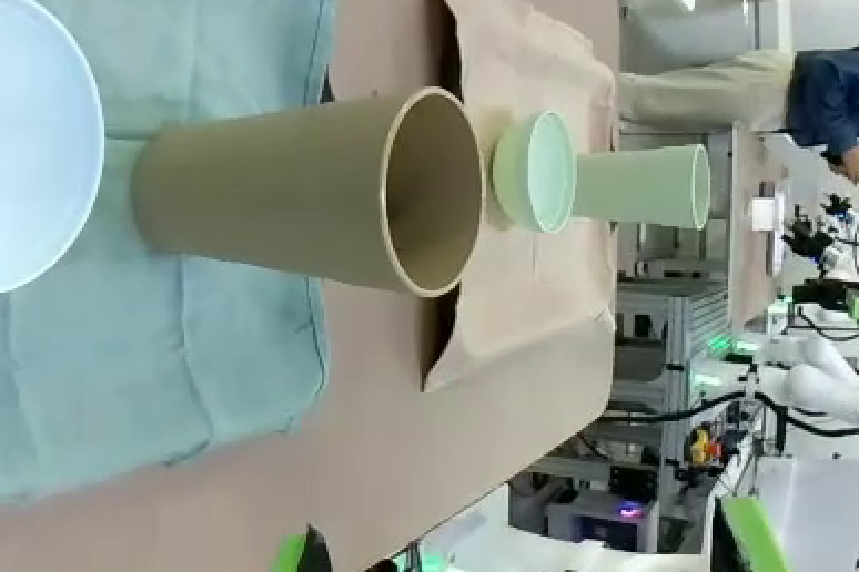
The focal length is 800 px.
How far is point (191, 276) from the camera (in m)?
0.449
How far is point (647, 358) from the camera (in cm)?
254.5
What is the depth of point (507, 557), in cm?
99.3
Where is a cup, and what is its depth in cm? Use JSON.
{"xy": [347, 189], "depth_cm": 31.6}
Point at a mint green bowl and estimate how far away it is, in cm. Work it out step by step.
Pixel: (536, 160)
Edges: (533, 116), (533, 229)
Apparent size = 229 - 116 = 113 px
Physical size: about 10.8 cm
Distance = focal length * physical size / apparent size = 800 * 10.8 / 113 = 76.5 cm
